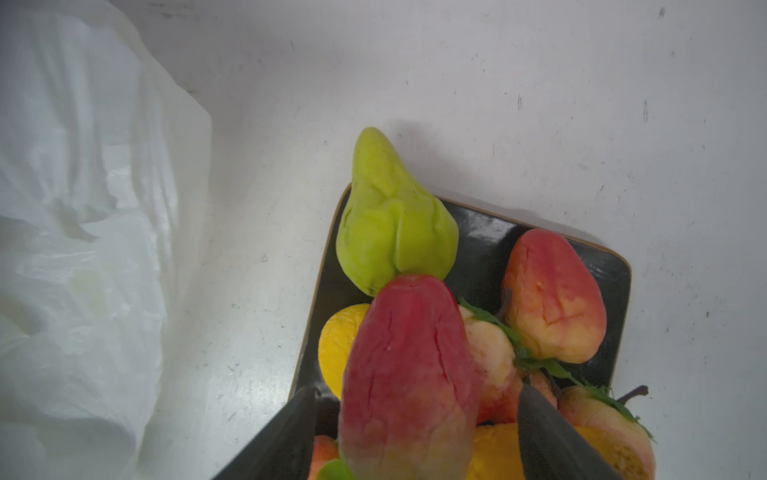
Does moving the fruits to the image centre require decreasing its x-coordinate?
Answer: yes
Would shifting the gripper slightly rightward, as seen by the camera, bring it nearer to the fruits?
Answer: yes
Looking from the bottom of the picture upward, is the fruits seen later than the red fruit at x=409, y=374?
Answer: yes
In a depth image where larger numbers mean farther from the camera, which would have the larger value, the fruits or the red fruit at x=409, y=374?
Answer: the fruits
